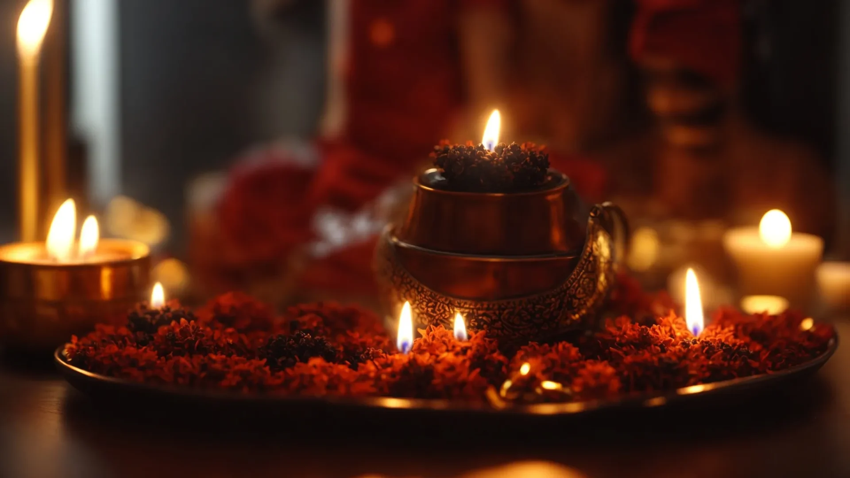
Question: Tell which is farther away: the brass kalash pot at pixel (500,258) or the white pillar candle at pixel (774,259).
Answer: The white pillar candle is further.

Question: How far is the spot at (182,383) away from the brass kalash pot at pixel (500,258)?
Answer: Somewhere around 134 mm.

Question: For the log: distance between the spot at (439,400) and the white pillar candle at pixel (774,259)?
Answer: Somewhere around 315 mm.

